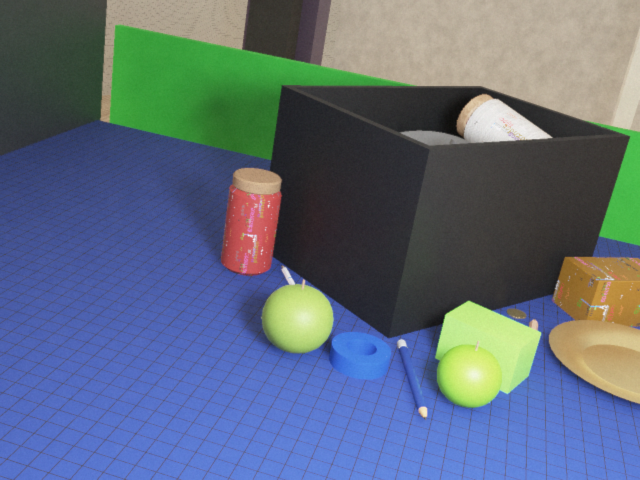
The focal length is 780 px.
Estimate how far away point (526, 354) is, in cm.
80.9
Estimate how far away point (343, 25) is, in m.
5.427
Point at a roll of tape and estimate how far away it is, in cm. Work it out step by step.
Location: (367, 359)
Opposite edges: (331, 350), (388, 361)
Size in pixels = √((388 - 331)² + (361 - 350)²) = 58 px
Physical size ≈ 5.8 cm
Depth = focal length × physical size / size in pixels = 780 × 5.8 / 58 = 78.0 cm
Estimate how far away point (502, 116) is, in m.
1.006
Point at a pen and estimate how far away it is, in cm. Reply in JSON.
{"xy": [412, 379], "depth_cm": 78.3}
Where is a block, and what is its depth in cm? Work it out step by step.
Location: (493, 337)
Opposite edges: (443, 327), (530, 365)
Size in pixels = √((530 - 443)² + (365 - 327)²) = 95 px
Physical size ≈ 9.9 cm
Depth = focal length × physical size / size in pixels = 780 × 9.9 / 95 = 81.3 cm
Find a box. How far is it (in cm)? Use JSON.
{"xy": [600, 289], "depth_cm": 96.2}
